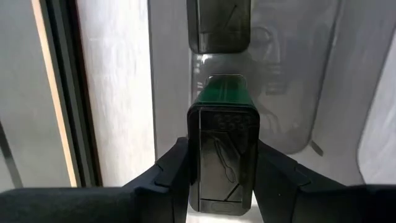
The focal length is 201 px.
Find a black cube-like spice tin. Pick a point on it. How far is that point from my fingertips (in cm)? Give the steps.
Where the fingertips would meet: pixel (217, 149), depth ≈ 11.0 cm
Black cube-like spice tin: pixel (223, 157), depth ≈ 8.4 cm
Forward = object depth - fingertip depth = 8.4 - 11.0 = -2.6 cm
Right of the fingertips ≈ 0.0 cm
Down from the fingertips ≈ -0.1 cm
Total distance = sqrt(forward^2 + right^2 + down^2) = sqrt((-2.6)^2 + 0.0^2 + (-0.1)^2) = 2.6 cm
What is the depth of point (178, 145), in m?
0.093
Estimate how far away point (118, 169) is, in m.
0.224
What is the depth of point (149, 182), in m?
0.060
